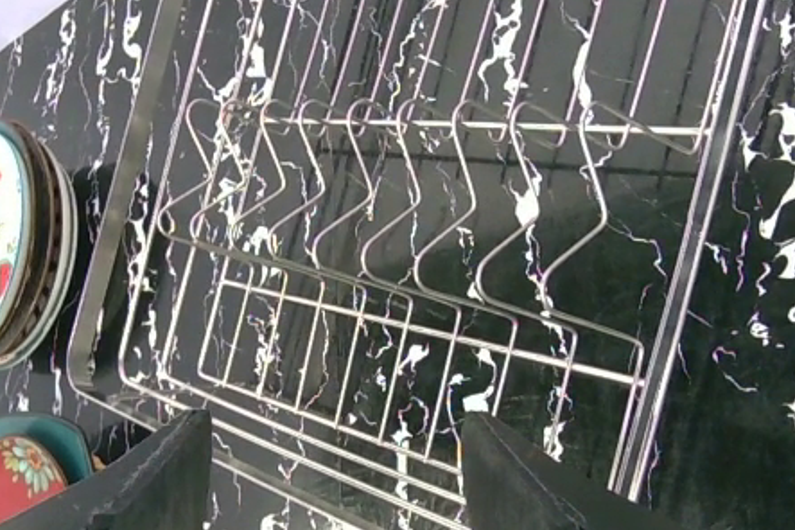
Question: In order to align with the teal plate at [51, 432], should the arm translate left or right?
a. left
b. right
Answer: a

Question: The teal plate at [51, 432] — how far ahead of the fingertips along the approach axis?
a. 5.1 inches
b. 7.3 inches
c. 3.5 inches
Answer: b

